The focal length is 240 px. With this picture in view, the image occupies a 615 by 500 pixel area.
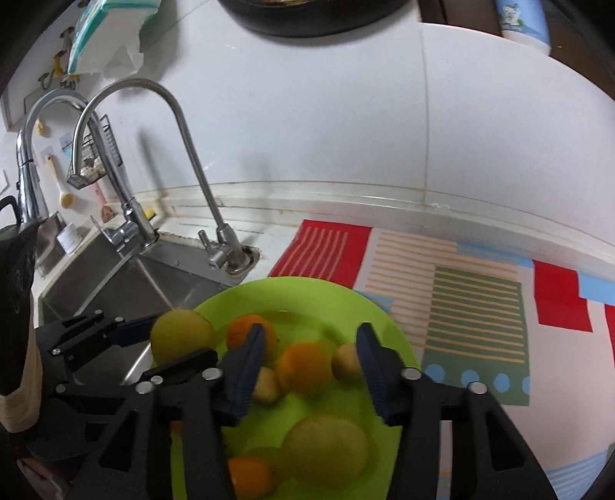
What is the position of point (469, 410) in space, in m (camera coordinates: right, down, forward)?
(0.053, 0.048, 0.055)

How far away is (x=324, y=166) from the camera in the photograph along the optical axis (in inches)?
10.58

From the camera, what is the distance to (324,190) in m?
0.29

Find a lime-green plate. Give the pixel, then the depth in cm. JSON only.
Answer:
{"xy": [288, 285], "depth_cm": 21.8}

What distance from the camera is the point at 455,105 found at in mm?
156

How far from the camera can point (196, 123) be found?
287mm

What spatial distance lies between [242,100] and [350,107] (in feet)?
0.46

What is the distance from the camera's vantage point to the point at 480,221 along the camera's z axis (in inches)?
8.34

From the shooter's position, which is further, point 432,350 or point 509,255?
point 509,255

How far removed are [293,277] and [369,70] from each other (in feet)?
0.72

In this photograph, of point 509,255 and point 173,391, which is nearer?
point 173,391

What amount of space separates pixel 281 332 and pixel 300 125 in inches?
8.82

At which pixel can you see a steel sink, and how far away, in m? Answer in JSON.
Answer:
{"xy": [115, 285], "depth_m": 0.346}

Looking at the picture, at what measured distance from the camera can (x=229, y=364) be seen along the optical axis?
8.5 cm

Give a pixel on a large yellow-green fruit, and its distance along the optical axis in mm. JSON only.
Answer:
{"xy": [327, 446], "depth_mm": 91}

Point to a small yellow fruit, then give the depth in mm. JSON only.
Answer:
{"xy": [346, 362], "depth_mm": 148}

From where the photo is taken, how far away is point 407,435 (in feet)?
0.16

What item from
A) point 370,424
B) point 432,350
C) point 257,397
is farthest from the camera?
point 432,350

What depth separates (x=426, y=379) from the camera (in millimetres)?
73

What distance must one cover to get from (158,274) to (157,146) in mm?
254

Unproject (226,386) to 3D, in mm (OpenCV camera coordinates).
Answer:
(-30, 43, 73)
